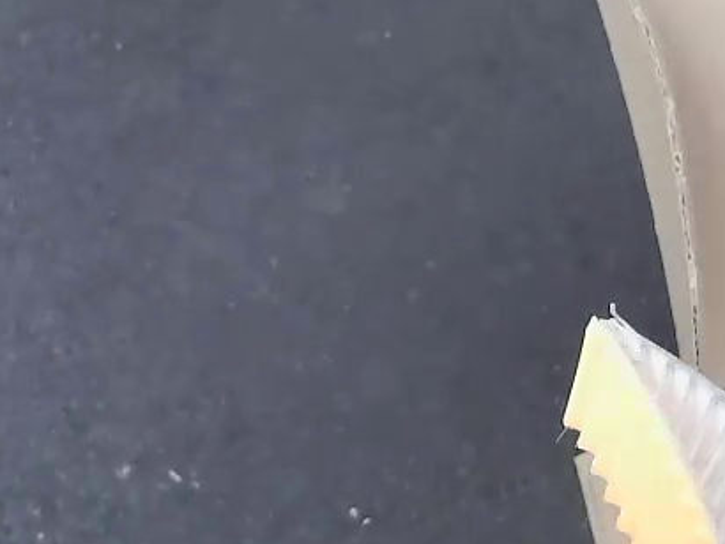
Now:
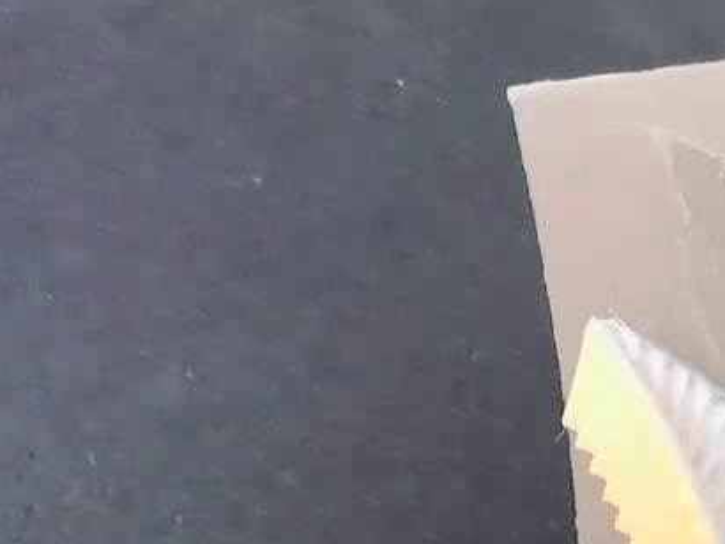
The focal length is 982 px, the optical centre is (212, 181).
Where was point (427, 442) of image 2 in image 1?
[538, 234]
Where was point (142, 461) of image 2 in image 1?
[314, 260]
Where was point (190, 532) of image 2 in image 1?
[357, 315]
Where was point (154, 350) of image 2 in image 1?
[317, 172]
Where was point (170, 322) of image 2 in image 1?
[327, 149]
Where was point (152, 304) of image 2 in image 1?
[312, 136]
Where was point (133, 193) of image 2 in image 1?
[287, 52]
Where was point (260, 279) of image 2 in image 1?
[395, 112]
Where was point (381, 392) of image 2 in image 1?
[498, 196]
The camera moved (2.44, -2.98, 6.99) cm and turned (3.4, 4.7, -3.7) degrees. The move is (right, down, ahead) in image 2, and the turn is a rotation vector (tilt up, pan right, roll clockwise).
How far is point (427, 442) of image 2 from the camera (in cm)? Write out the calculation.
In image 1: (538, 234)
Lens distortion: too large to triangulate
Depth ≈ 26.4 cm
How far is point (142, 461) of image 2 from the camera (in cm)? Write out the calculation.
In image 1: (314, 260)
Lens distortion: too large to triangulate
Depth ≈ 26.0 cm
